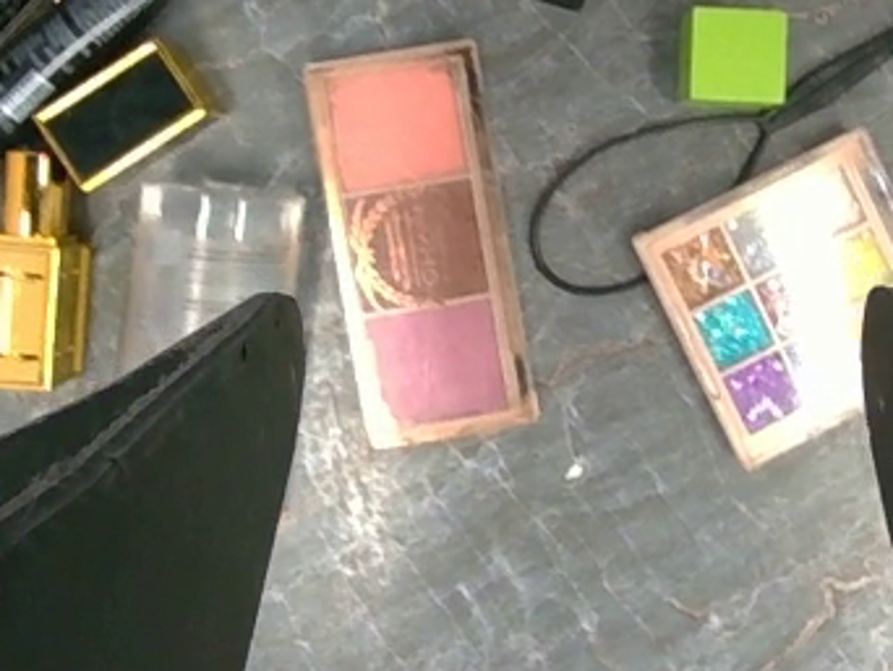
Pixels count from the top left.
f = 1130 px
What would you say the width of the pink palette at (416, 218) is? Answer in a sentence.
The breadth of the pink palette at (416, 218) is about 4.6 centimetres.
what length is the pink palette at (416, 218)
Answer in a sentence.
Along its longest axis, the pink palette at (416, 218) measures 10.5 centimetres.
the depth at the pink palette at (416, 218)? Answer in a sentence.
The depth of the pink palette at (416, 218) is 30.5 centimetres.
